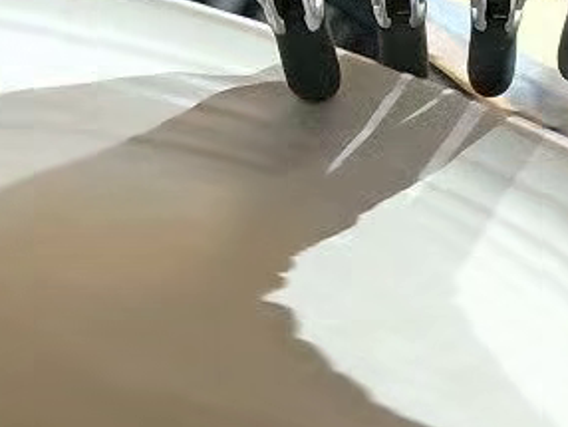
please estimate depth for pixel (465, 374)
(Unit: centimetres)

12.9 centimetres, roughly.

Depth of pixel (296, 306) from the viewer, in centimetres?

I'd say 13.1 centimetres.

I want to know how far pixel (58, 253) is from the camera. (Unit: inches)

It's 5.0 inches away.

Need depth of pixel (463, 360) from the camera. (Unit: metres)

Estimated at 0.131 metres.

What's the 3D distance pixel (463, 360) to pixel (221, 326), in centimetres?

~5.2 centimetres

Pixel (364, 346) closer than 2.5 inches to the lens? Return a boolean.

False

